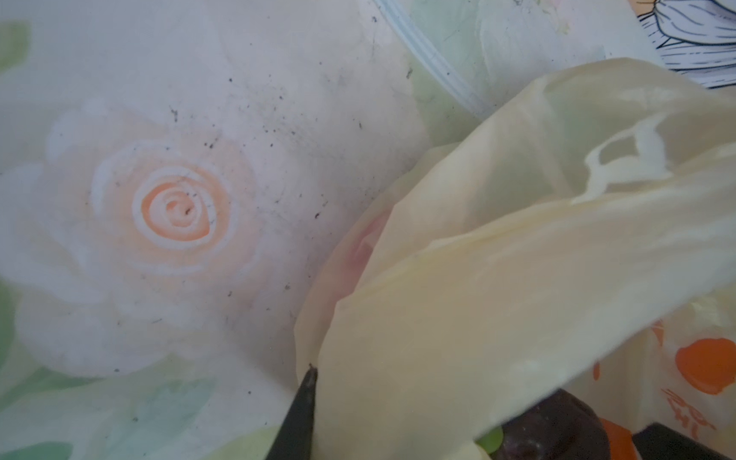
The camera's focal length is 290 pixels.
Give me the range from the camera to point (311, 451). I need it in cm. Answer in JSON.
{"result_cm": 6.8}
Estimate the real-world distance between point (147, 397) and point (278, 353). I need it in cm. Answer in JSON.
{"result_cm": 4.9}
Estimate the distance from the camera to point (70, 200). I need it in cm. Answer in JSON.
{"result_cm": 9.9}
